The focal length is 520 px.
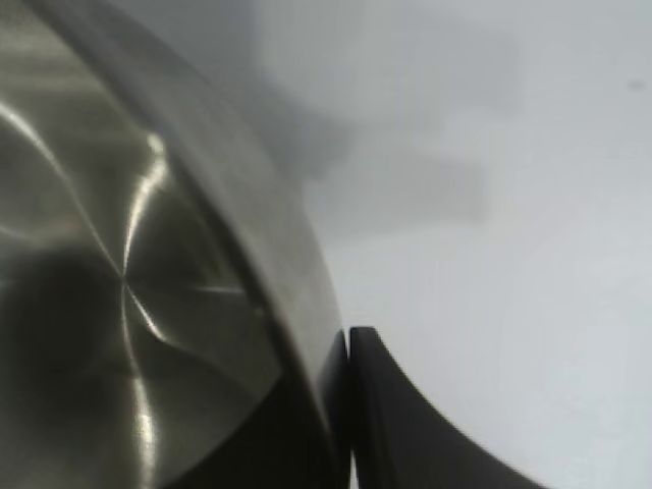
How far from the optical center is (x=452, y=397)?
0.209 metres

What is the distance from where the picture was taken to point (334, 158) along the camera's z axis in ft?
0.682

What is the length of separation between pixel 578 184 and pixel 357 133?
8.4 centimetres

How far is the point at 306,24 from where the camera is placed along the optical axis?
0.673 ft

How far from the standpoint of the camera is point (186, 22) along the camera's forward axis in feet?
0.697

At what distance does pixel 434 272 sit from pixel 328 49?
0.317 ft

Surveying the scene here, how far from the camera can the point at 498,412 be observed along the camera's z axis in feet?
0.678

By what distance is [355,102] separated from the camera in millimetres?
205

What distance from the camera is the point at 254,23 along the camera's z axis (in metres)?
0.208

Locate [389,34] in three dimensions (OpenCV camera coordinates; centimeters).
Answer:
(2.3, -7.6, 20.0)

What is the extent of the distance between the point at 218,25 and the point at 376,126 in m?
0.075

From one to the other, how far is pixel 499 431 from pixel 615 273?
0.075 m

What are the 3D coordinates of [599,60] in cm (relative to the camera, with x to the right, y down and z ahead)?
(9.7, -6.2, 18.9)

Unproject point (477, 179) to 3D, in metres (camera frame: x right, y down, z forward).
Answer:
(0.056, -0.020, 0.200)

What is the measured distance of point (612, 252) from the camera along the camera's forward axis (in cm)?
19.4

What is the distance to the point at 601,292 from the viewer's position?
0.644 ft

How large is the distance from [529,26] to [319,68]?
7.9 centimetres

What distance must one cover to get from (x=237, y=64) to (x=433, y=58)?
0.253 ft
